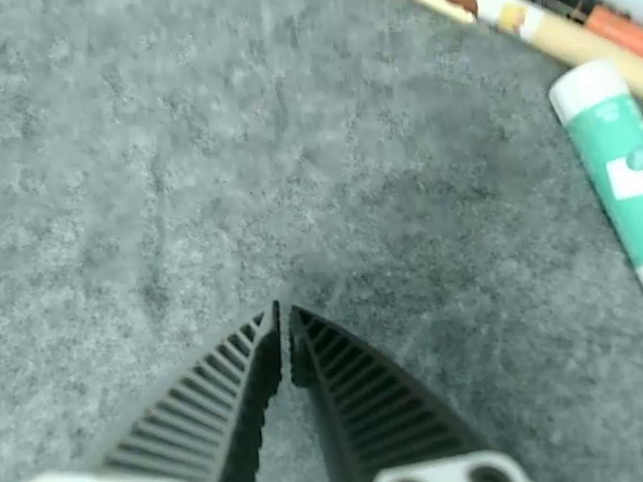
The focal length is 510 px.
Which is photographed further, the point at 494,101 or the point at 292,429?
the point at 494,101

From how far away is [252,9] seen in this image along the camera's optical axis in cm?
18.2

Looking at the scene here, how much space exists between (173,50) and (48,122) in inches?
1.93

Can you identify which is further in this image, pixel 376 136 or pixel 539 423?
pixel 376 136

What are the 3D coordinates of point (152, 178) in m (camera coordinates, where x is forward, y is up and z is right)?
(0.167, 0.020, -0.055)

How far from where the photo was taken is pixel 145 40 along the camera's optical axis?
0.596 ft

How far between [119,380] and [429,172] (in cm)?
11.2

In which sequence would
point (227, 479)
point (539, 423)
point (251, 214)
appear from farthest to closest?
point (251, 214), point (539, 423), point (227, 479)

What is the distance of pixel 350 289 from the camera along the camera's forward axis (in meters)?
0.154

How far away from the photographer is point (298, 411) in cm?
14.6

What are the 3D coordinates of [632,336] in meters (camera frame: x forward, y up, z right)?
(0.146, -0.027, 0.088)

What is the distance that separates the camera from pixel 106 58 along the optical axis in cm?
18.0

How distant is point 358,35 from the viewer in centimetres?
17.7

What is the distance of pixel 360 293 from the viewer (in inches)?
6.03

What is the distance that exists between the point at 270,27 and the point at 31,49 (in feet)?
0.281

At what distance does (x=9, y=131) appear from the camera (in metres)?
0.175

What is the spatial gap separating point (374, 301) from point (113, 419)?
82 mm
